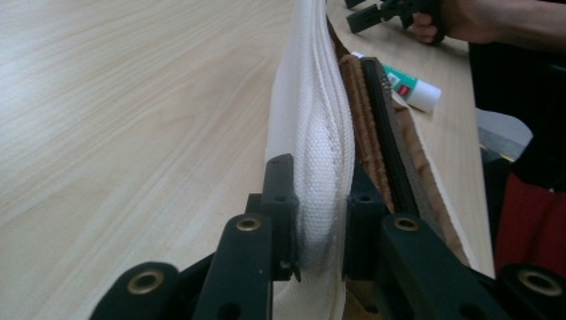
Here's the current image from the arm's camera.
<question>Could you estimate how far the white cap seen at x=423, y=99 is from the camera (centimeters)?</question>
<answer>28.6 cm</answer>
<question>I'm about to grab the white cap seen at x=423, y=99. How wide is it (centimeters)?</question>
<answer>2.7 cm</answer>
